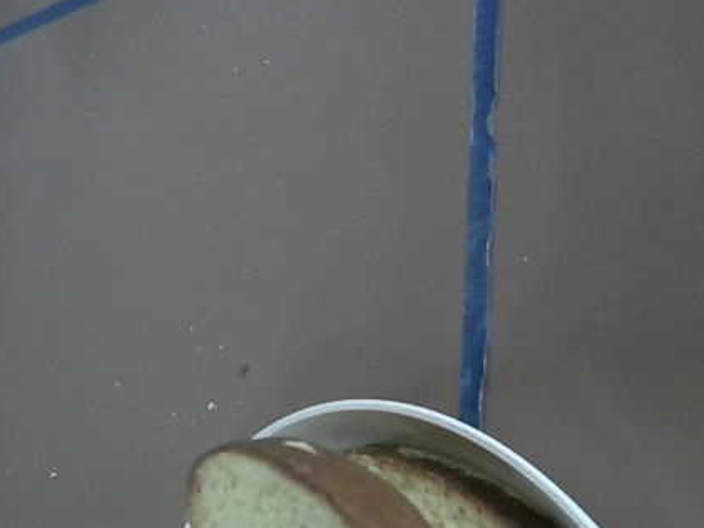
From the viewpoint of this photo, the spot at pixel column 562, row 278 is nine inches away.
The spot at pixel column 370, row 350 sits eleven inches from the camera.
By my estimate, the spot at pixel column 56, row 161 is seventeen inches from the camera.
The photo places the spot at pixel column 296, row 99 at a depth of twelve inches.
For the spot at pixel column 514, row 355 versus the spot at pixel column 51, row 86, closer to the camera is the spot at pixel column 514, row 355.
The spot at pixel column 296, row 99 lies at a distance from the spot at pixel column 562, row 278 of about five inches.
